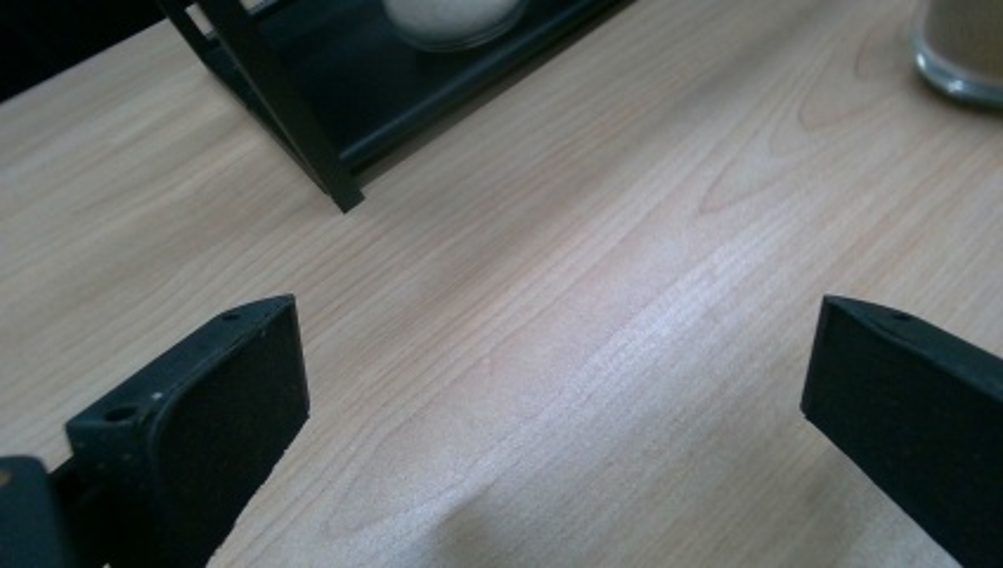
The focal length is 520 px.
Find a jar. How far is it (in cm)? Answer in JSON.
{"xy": [441, 24], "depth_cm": 20.7}
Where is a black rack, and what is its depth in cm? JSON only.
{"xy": [339, 88], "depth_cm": 22.5}
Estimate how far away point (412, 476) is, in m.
0.121
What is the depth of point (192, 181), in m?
0.234
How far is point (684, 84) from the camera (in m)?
0.185
